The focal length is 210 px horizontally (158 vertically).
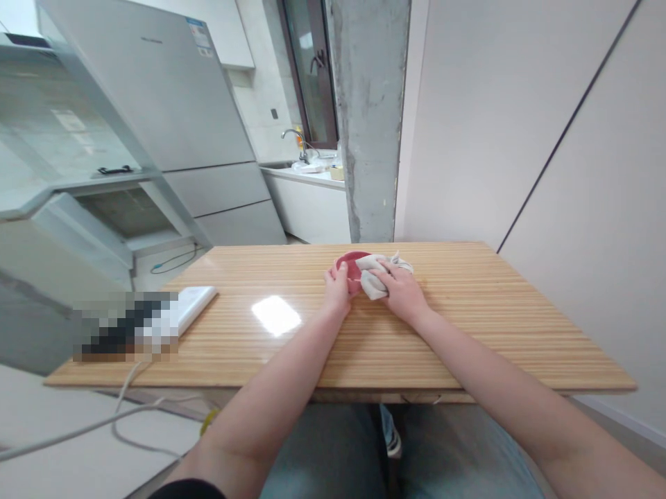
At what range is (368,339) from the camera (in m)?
0.37

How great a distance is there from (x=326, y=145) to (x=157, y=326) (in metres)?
2.12

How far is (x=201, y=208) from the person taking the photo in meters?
1.47

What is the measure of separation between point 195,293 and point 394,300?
434 mm

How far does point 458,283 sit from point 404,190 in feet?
1.57

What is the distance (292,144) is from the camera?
2062 mm

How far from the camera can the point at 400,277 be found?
373 millimetres

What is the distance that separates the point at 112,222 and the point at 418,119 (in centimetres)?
255.2

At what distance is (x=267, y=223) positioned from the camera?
1.74 m

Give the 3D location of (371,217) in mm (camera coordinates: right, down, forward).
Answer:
(167, -178, 894)

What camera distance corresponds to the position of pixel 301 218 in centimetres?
177.7

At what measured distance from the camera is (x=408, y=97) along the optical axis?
552mm

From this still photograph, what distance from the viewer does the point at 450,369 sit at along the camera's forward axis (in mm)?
290

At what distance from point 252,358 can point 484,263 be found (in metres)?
0.57

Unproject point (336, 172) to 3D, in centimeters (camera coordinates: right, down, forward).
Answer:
(2.4, -51.2, 107.6)

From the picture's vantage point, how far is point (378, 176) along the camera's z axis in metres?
0.73

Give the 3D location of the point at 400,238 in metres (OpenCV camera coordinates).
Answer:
(0.293, -0.062, 0.897)
